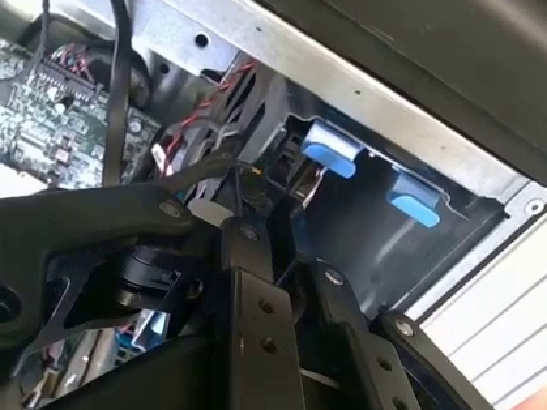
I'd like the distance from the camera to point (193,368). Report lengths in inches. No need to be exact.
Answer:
Close to 3in.
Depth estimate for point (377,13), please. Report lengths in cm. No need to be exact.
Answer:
Looks like 12cm.
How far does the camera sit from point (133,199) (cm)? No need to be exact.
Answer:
10cm.
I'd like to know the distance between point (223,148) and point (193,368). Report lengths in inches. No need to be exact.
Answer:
The distance is about 4in.
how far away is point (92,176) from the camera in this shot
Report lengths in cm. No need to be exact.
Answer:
31cm.
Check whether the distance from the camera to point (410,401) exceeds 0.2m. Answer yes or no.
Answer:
no
